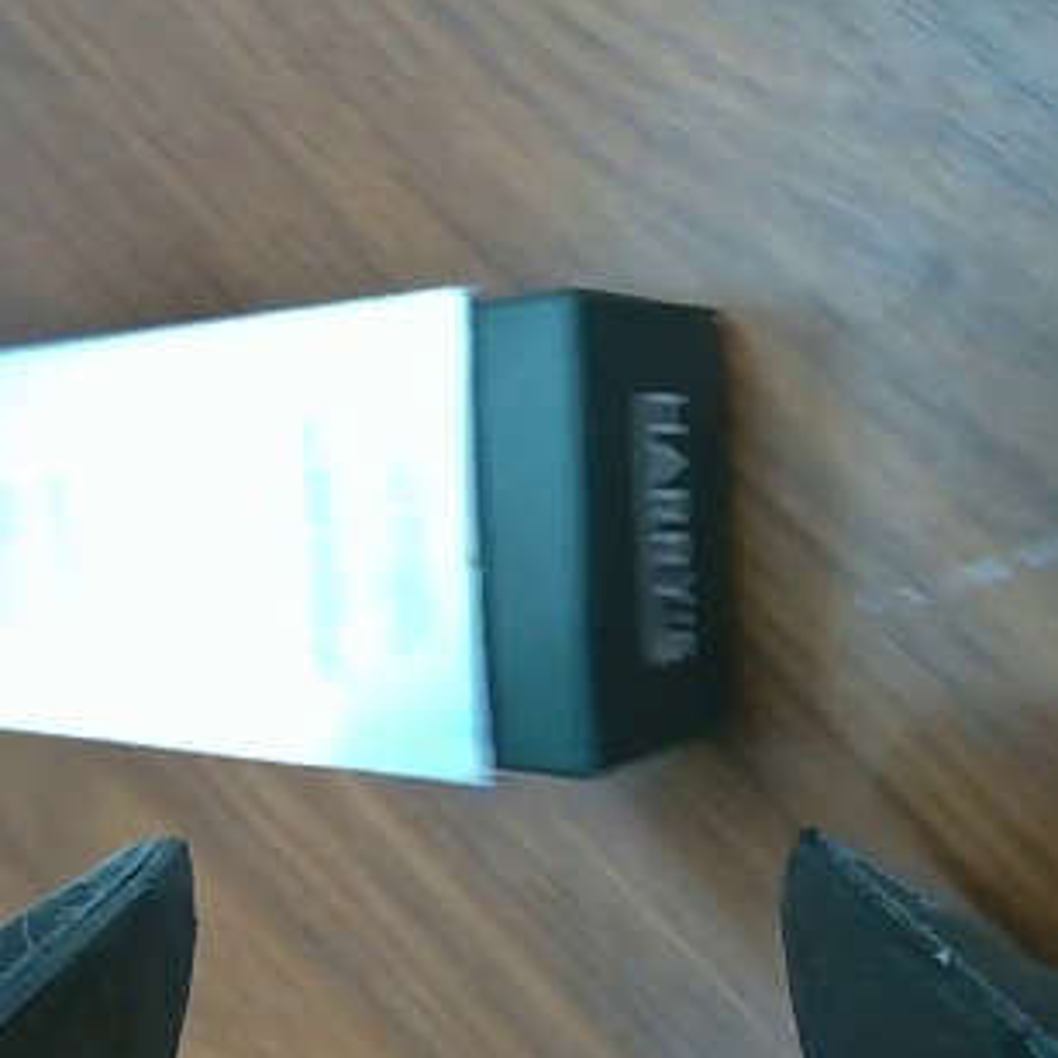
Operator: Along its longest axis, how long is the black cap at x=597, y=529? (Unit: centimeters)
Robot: 5.2
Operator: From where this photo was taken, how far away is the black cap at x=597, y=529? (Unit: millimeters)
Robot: 146
